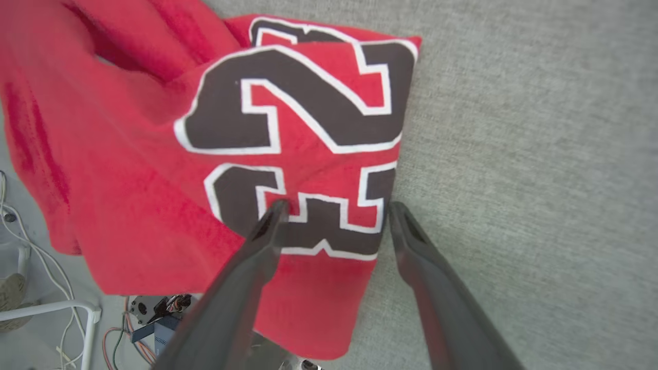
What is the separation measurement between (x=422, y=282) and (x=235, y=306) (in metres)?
0.052

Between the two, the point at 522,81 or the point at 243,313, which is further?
the point at 522,81

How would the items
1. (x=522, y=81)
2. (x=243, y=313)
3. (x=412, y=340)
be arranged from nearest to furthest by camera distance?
(x=243, y=313)
(x=522, y=81)
(x=412, y=340)

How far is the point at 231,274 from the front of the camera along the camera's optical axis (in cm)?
7.0

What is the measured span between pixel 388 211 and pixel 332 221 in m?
0.024

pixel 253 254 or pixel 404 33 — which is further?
pixel 404 33

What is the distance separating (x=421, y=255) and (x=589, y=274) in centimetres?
7.8

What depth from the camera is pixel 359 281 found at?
0.118 m

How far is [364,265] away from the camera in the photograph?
0.379ft

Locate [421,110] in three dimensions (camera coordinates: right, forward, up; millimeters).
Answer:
(38, 103, 30)

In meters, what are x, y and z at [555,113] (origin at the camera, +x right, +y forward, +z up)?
(0.084, 0.090, 0.026)

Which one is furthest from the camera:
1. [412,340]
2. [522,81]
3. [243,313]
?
[412,340]

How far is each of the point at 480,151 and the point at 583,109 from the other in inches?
1.46

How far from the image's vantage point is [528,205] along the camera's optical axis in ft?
0.320

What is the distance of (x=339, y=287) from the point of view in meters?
0.120

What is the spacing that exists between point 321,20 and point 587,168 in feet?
0.396

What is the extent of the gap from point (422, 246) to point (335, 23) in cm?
9.7

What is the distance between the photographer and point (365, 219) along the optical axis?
0.107 m

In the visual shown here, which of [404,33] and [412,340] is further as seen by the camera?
[412,340]

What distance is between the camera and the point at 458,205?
4.15 inches

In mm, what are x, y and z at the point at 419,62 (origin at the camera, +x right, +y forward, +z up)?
(37, 100, 48)

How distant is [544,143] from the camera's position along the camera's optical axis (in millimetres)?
93

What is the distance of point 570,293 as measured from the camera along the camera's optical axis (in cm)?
9.8
